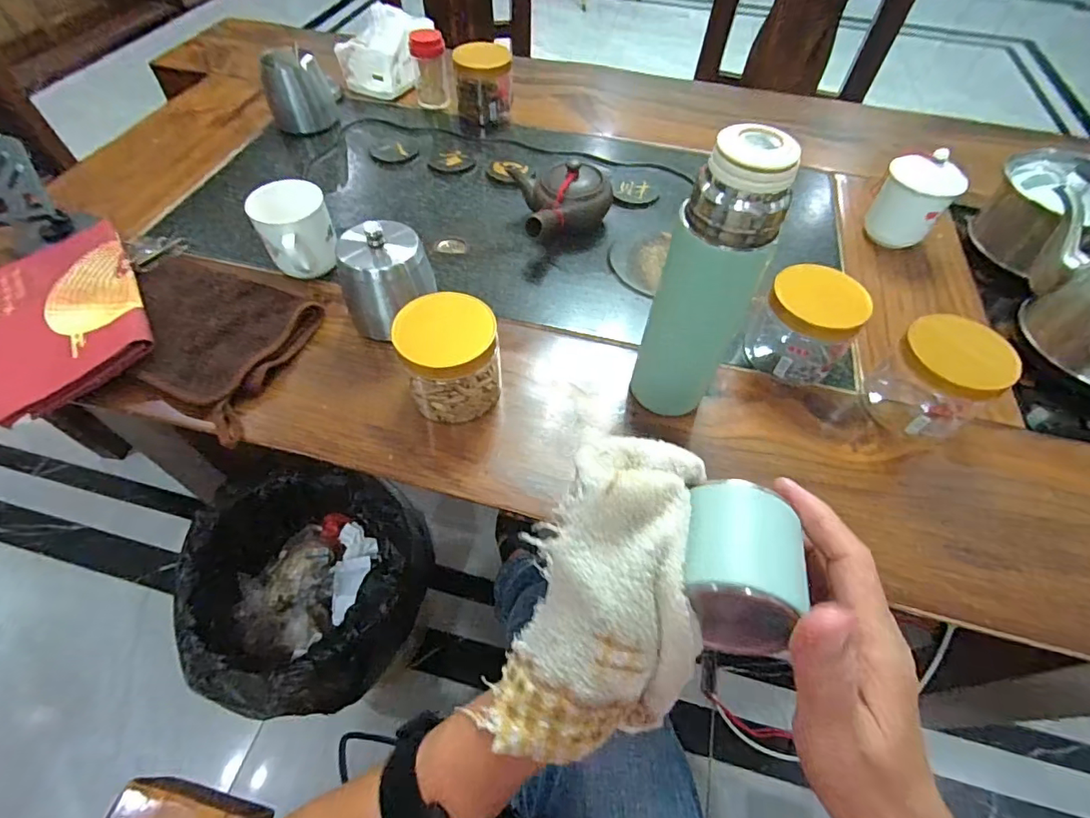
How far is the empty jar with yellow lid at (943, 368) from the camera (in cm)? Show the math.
Edge pixels: (875, 422), (995, 330)
True size ≈ 13.0 cm
Apparent size = √((995 − 875)² + (422 − 330)²) = 151 px
Focal length ≈ 500 px
Depth = focal length × true size ÷ apparent size = 500 × 13.0 ÷ 151 = 43.0 cm
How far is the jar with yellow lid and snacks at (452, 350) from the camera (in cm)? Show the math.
Edge pixels: (445, 291), (445, 424)
True size ≈ 11.2 cm
Apparent size = 424 − 291 = 133 px
Depth = focal length × true size ÷ apparent size = 500 × 11.2 ÷ 133 = 42.1 cm
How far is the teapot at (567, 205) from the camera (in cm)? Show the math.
Edge pixels: (522, 196), (613, 196)
True size ≈ 10.9 cm
Apparent size = 613 − 522 = 91 px
Depth = focal length × true size ÷ apparent size = 500 × 10.9 ÷ 91 = 59.9 cm
